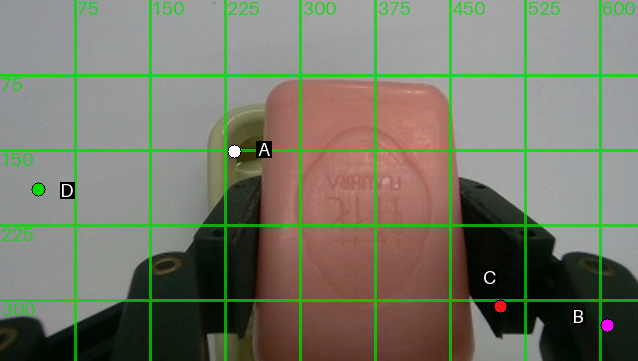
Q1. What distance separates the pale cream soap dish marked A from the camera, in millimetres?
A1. It's about 155 mm away.

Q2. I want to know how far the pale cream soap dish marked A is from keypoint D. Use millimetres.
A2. I'd say 104 mm.

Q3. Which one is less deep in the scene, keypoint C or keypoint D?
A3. The nearer one is keypoint C.

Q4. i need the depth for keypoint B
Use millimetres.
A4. Maybe 51 mm.

